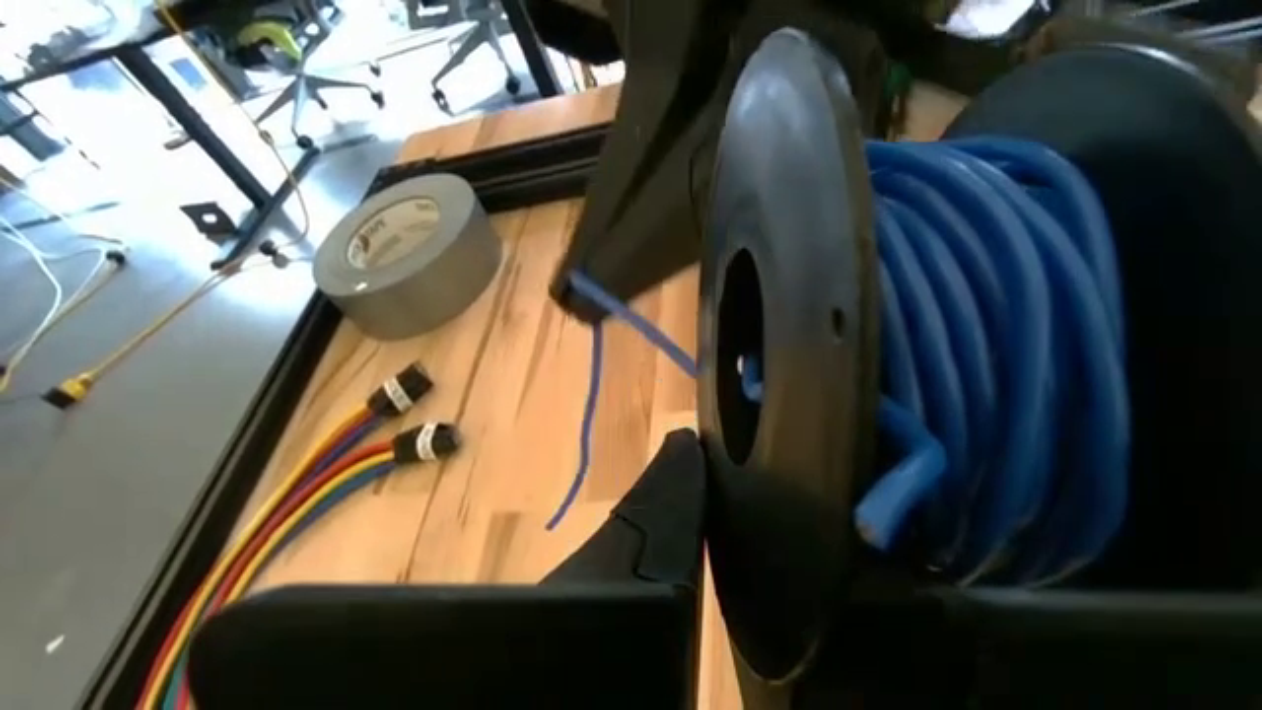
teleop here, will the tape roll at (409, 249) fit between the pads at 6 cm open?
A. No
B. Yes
A. No
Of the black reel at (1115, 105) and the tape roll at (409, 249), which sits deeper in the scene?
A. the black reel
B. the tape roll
B. the tape roll
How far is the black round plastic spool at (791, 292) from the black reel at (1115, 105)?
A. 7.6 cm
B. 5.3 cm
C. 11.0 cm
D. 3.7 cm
B. 5.3 cm
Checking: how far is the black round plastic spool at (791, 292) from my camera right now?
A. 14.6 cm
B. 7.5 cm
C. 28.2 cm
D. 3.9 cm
B. 7.5 cm
